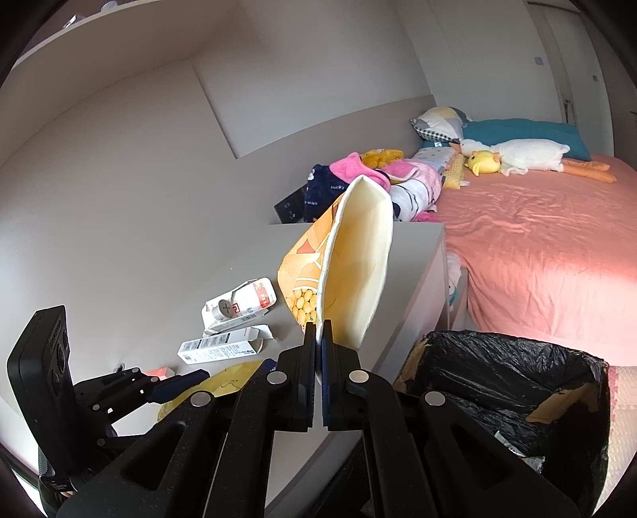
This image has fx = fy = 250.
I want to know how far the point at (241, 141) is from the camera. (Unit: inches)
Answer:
23.6 in
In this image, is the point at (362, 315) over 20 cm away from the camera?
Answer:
no
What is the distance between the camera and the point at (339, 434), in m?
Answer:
0.198 m
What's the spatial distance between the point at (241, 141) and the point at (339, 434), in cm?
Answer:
69.7 cm
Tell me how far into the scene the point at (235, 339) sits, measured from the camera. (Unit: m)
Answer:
0.302 m
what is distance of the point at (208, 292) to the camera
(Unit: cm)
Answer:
50.7 cm
